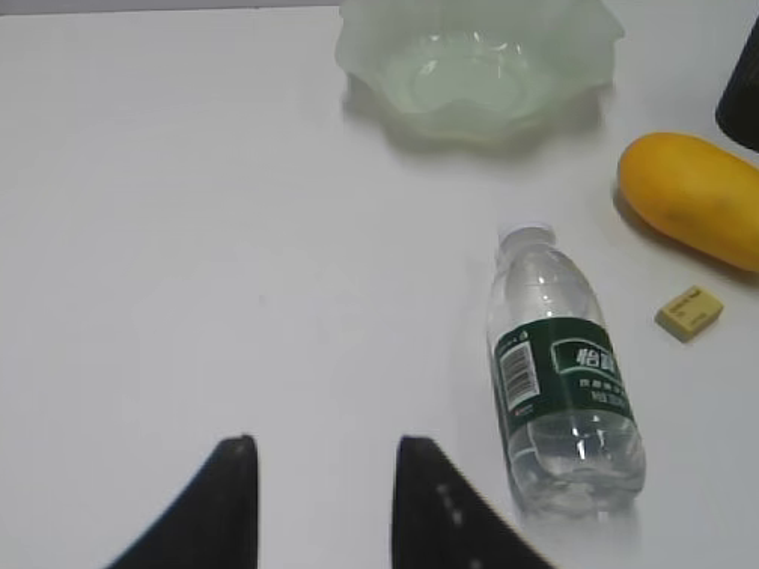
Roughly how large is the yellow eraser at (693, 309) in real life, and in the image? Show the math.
Physical size ≈ 3.5 cm
Edge pixels: (667, 331), (712, 295)
Size in pixels = √((712 - 667)² + (331 - 295)²) = 58 px
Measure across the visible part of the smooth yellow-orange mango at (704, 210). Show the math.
Physical size ≈ 6.1 cm
Edge pixels: (688, 244), (733, 155)
Size in pixels = √((733 - 688)² + (244 - 155)²) = 100 px
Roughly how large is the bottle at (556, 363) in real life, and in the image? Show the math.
Physical size ≈ 16.4 cm
Edge pixels: (529, 225), (587, 514)
Size in pixels = √((587 - 529)² + (514 - 225)²) = 295 px
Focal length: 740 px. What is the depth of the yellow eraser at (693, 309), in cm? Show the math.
Distance = focal length × physical size / size in pixels = 740 × 3.5 / 58 = 44.7 cm
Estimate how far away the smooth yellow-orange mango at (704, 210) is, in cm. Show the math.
Distance = focal length × physical size / size in pixels = 740 × 6.1 / 100 = 45.1 cm
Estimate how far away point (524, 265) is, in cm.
40.8
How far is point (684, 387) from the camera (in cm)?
41.2
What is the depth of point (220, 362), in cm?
43.0
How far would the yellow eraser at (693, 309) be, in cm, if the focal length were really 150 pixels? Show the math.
Distance = focal length × physical size / size in pixels = 150 × 3.5 / 58 = 9.1 cm
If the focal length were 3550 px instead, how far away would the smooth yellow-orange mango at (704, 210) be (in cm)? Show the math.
Distance = focal length × physical size / size in pixels = 3550 × 6.1 / 100 = 216.6 cm
